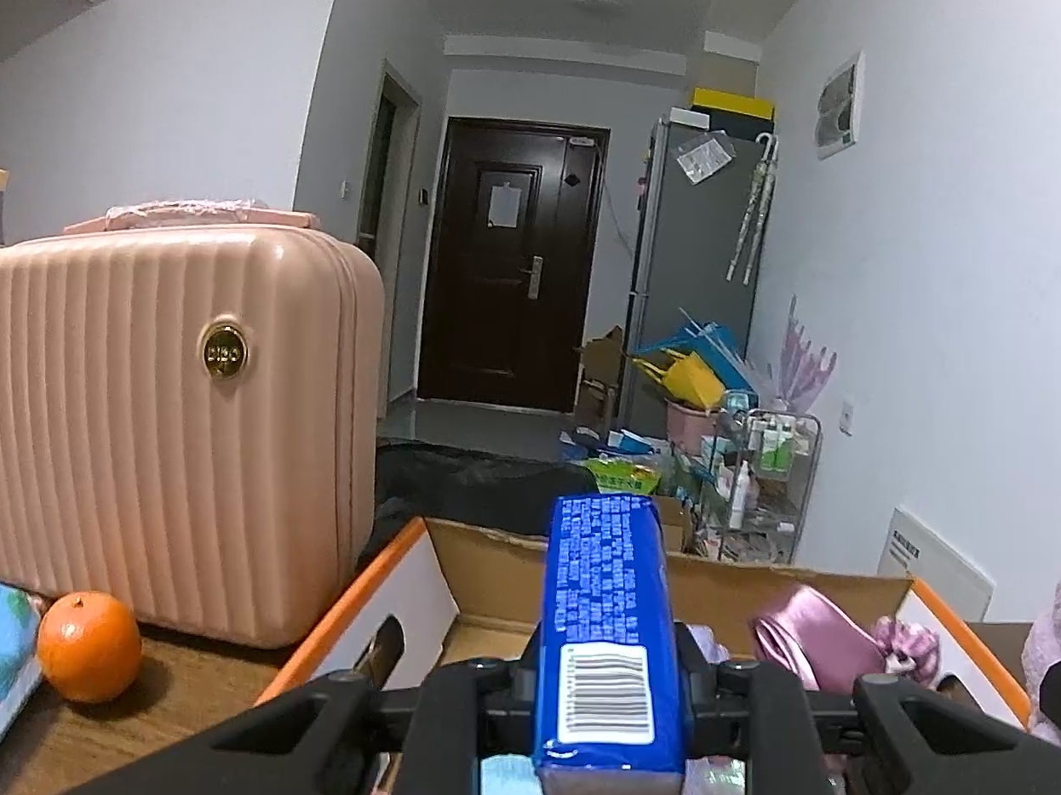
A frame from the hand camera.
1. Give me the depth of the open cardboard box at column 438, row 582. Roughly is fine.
Approx. 15 inches.
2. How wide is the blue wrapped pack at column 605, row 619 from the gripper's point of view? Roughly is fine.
Approx. 1 inch.
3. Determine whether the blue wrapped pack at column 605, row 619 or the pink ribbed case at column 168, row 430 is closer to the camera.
The blue wrapped pack.
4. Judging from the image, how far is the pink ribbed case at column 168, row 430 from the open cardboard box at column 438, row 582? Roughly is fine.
Approx. 7 inches.
